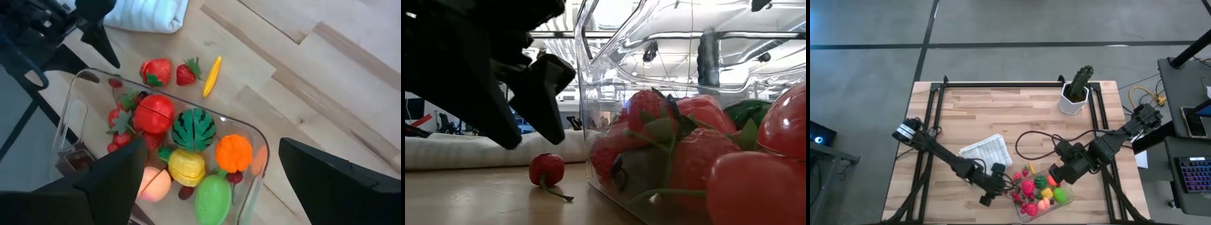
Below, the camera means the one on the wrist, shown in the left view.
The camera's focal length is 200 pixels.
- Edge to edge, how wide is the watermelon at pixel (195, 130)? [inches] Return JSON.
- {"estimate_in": 2.2}
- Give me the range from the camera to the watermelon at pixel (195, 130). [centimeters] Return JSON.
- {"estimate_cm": 26.1}
